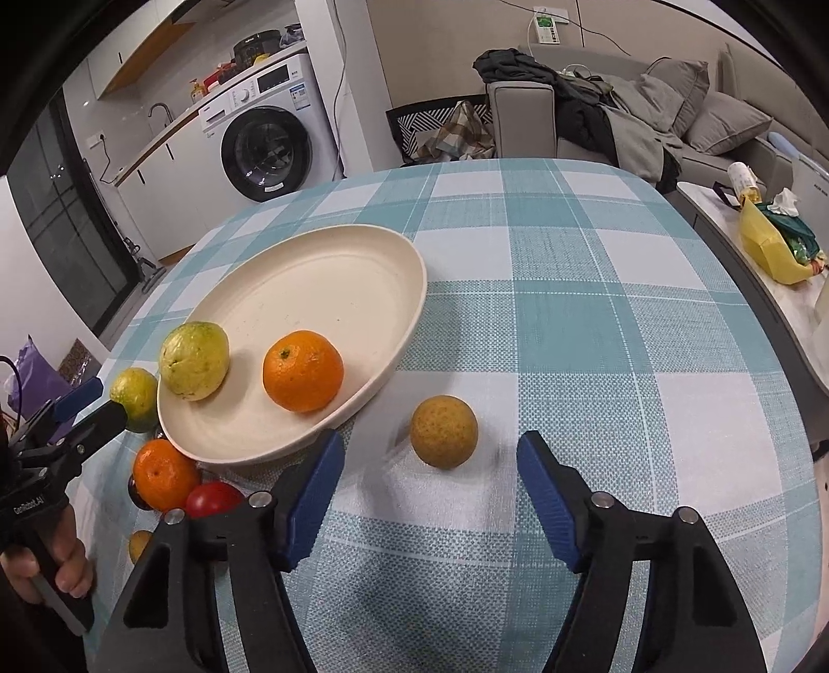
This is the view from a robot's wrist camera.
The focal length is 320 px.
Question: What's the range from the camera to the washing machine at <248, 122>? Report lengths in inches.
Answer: Approximately 37.0 in.

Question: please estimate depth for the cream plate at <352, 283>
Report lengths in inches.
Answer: Approximately 8.5 in.

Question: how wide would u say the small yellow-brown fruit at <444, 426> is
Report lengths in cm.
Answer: Approximately 2.6 cm.

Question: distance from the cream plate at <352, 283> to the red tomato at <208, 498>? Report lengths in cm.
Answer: Approximately 16.5 cm.

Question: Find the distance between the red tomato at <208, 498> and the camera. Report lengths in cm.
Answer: Approximately 10.2 cm.

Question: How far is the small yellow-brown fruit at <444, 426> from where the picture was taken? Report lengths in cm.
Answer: Approximately 11.5 cm.

